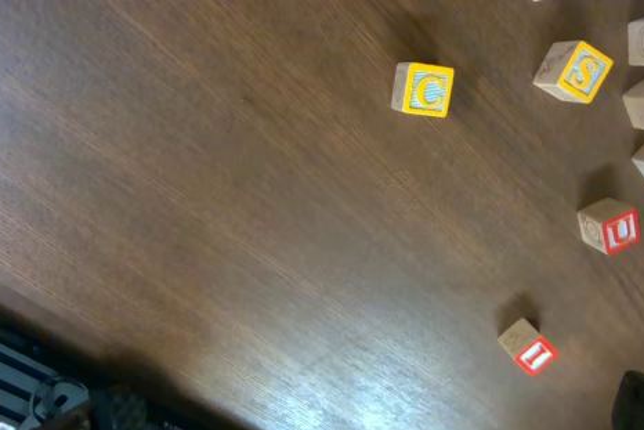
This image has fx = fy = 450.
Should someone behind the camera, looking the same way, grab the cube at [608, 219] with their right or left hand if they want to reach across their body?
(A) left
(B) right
A
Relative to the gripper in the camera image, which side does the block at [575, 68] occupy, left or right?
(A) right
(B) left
A
